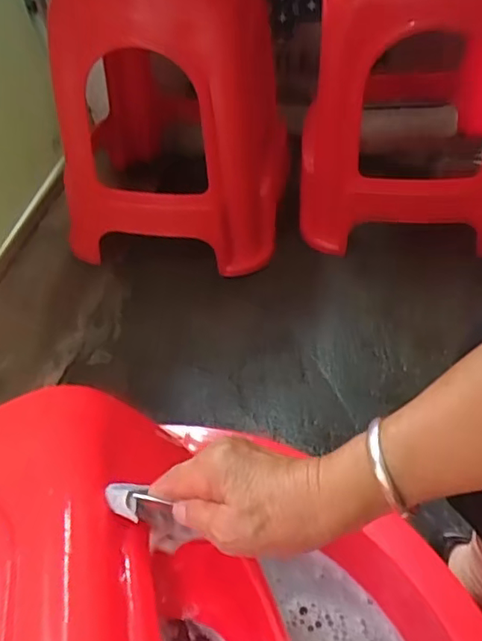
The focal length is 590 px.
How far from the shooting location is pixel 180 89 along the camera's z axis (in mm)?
1046

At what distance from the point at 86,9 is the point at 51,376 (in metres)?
0.551

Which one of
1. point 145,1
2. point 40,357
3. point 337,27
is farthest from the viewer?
point 40,357

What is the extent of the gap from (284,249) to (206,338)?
0.231 m

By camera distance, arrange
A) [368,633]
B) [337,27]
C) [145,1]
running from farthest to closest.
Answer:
[337,27] → [145,1] → [368,633]

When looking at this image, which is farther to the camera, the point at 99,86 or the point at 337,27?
the point at 99,86

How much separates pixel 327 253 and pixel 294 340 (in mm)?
185

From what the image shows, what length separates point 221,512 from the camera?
348 mm

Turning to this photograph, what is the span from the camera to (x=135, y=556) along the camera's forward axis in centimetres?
38.5

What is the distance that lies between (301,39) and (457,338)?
66.3 cm

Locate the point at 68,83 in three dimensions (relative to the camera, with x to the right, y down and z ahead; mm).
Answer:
(-255, -351, 853)

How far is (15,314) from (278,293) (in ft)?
1.533

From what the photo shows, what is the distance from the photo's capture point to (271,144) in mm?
990

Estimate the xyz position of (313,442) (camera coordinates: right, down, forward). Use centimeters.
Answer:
(10.2, 17.3, 83.7)

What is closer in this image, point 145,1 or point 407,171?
point 145,1

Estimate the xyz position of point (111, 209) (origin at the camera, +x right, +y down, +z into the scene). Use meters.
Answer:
(-0.217, -0.186, 0.977)

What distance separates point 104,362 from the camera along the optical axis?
37.04 inches

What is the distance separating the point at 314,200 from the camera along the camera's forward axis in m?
1.026

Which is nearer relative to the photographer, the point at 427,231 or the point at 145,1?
the point at 145,1

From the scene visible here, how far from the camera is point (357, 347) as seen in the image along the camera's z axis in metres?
0.919

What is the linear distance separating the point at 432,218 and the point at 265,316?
0.328 m

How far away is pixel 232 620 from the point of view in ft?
2.003

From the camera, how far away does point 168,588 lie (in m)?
0.651
